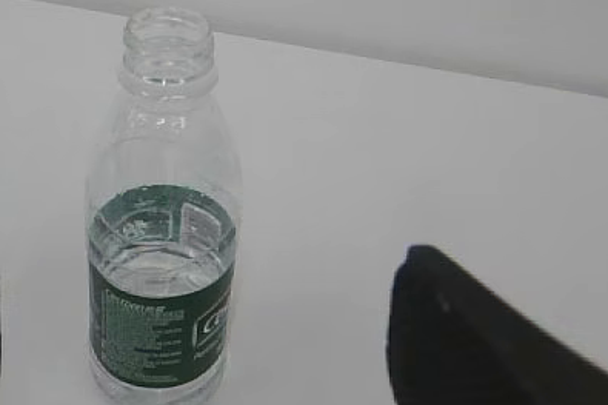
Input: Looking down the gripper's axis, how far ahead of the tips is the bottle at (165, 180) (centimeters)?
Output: 12.7 cm
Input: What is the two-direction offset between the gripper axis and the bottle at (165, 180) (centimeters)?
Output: 0.6 cm left, then 5.5 cm down
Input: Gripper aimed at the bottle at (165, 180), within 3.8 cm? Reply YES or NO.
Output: NO
